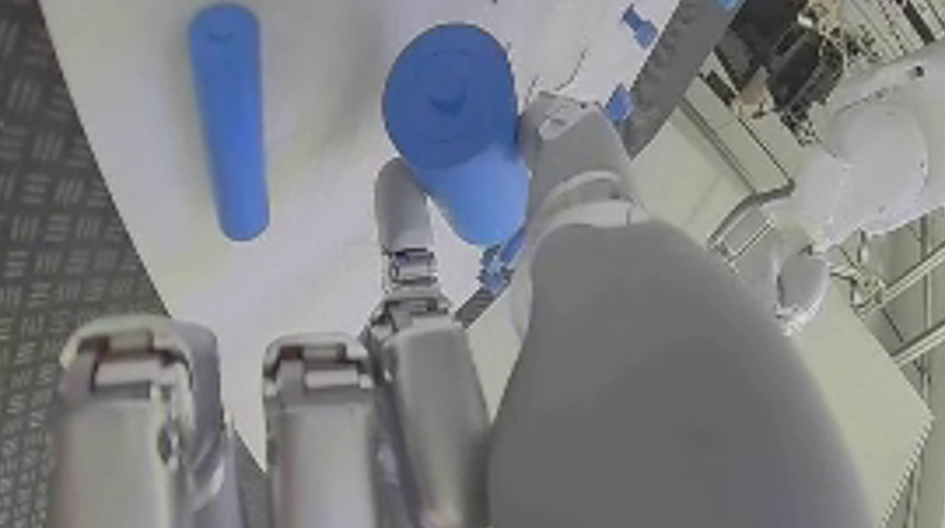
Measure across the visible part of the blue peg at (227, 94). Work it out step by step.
True size ~ 4.7 cm
Endpoints: (223, 4), (234, 238)
Apparent size = sqrt((234 - 223)**2 + (238 - 4)**2) = 234 px
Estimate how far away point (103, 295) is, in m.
0.101
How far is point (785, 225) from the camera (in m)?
0.371
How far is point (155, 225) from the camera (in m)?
0.102
